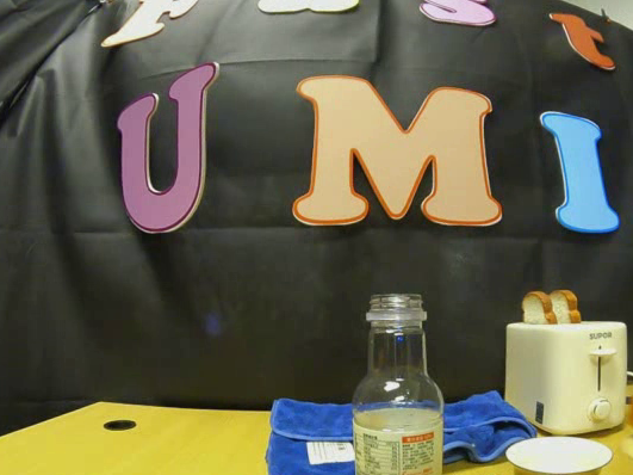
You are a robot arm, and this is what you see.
(1) How far does the soft blue towel at (311, 442) lie from the point of view of this shot in centimeters?
Solution: 35.0
(2) Which is nearer to us in this shot, pixel (230, 71) or pixel (544, 380)?
Solution: pixel (544, 380)
(3) I'd like to know the distance between the toaster at (568, 374) and the soft blue towel at (311, 442). Report lengths in centimeters.
Solution: 31.3
(4) please estimate depth for the toaster at (568, 374)
Report lengths in centimeters.
Solution: 34.3
